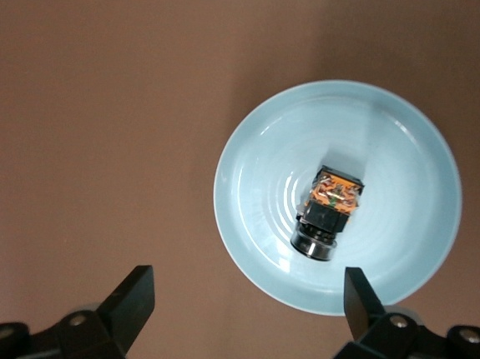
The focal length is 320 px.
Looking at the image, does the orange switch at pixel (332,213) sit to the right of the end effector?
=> yes
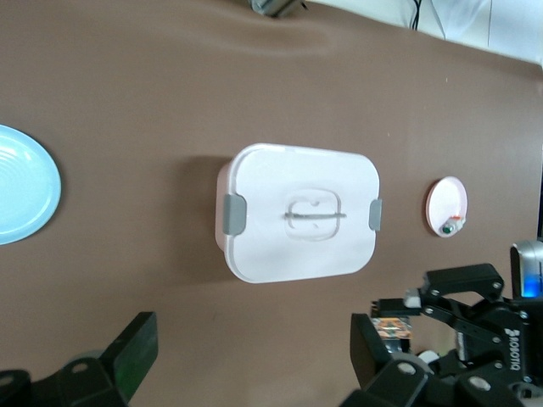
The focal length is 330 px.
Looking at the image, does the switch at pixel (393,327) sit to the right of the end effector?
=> yes
